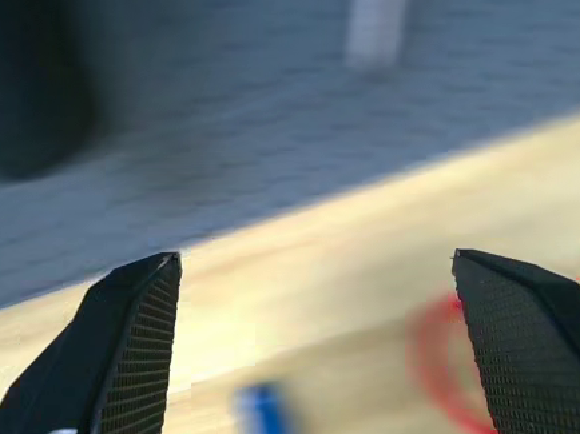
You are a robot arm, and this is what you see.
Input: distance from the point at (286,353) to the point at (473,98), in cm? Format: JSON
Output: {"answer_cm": 19.0}
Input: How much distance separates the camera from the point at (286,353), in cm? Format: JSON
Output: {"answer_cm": 29.1}
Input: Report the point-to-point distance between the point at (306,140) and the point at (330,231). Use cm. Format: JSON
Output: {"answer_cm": 5.9}
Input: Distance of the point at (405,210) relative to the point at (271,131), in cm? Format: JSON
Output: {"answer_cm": 9.6}
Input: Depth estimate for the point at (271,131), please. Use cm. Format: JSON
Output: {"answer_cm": 31.5}
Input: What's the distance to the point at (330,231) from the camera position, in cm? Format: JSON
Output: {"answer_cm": 33.5}
